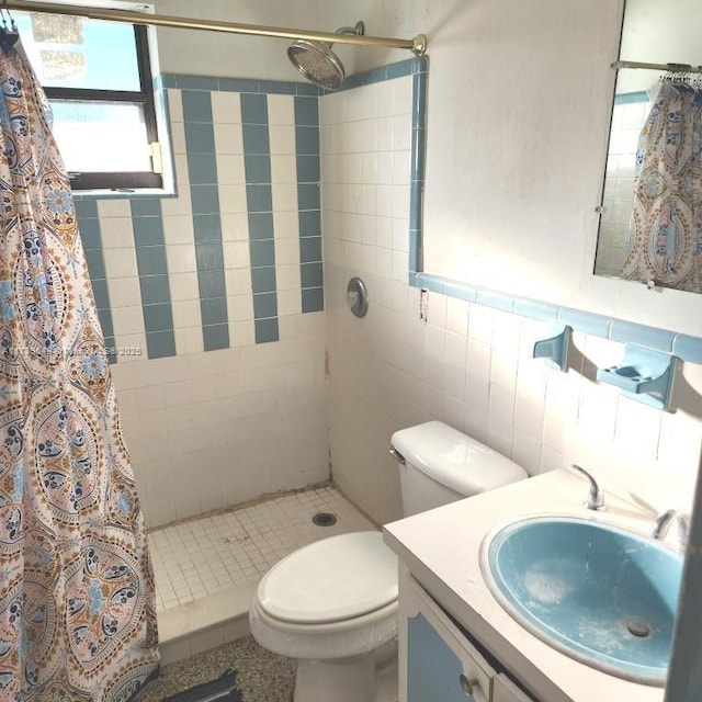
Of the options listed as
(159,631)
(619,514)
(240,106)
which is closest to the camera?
(619,514)

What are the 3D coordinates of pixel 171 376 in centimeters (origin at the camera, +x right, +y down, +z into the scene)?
(-74, 11, 247)

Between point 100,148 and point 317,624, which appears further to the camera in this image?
point 100,148

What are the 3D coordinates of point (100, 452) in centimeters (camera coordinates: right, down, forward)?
(-69, 28, 165)

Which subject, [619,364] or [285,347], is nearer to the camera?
[619,364]

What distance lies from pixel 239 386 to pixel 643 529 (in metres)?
1.77

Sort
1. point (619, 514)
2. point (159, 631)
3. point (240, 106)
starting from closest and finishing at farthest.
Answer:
point (619, 514) < point (159, 631) < point (240, 106)

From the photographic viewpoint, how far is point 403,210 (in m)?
2.04

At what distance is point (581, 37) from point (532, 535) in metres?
1.09

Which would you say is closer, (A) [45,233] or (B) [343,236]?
(A) [45,233]

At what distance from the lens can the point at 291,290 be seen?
2.62 meters

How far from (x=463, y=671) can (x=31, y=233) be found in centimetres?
136

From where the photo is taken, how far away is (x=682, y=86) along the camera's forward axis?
1150 millimetres

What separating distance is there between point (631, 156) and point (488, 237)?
1.53 ft

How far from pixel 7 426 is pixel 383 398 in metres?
1.31

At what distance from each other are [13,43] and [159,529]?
189 cm

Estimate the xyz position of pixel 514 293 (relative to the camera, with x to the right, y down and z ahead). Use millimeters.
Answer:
(441, -155, 1612)

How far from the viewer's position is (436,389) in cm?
200

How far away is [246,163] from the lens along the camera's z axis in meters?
2.40

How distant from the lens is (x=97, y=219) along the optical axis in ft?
7.23

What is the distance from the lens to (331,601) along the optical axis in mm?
1579

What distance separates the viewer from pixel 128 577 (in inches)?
69.9

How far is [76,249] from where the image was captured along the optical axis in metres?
1.54
